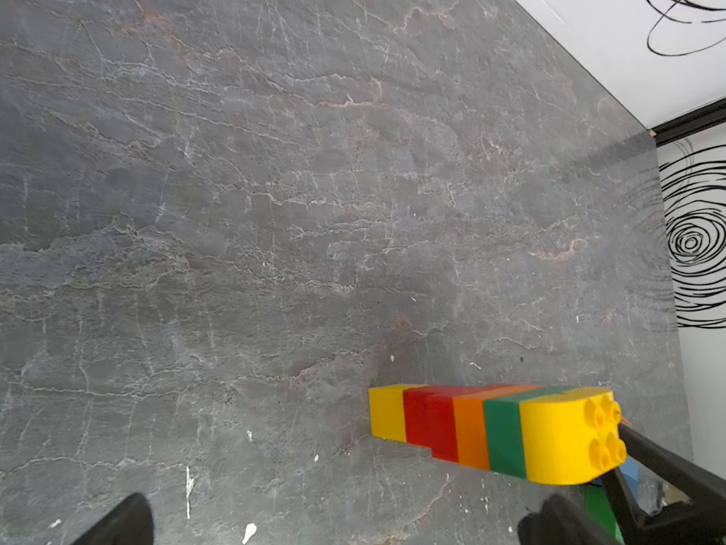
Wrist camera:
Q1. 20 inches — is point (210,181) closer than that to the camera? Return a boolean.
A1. True

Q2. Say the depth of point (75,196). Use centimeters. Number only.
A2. 20.5

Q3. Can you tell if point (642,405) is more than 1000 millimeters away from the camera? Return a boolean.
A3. False

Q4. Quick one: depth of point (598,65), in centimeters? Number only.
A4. 67.3

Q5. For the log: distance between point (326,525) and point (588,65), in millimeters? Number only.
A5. 726

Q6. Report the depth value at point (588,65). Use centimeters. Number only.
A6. 66.2

